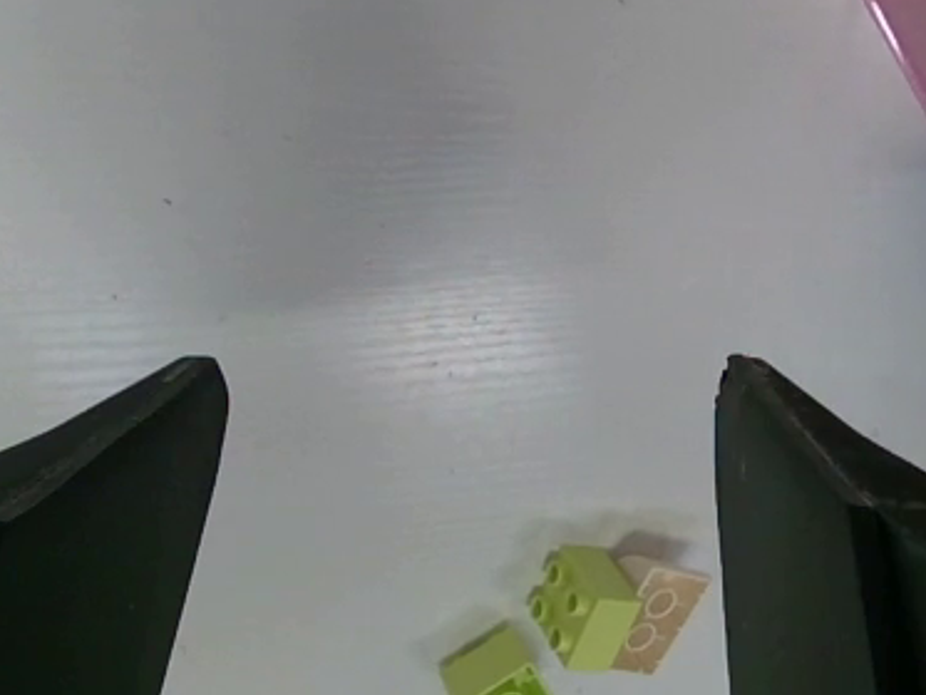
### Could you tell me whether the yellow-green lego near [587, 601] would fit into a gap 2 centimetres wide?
No

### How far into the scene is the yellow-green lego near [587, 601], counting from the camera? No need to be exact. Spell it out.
Thirty-four centimetres

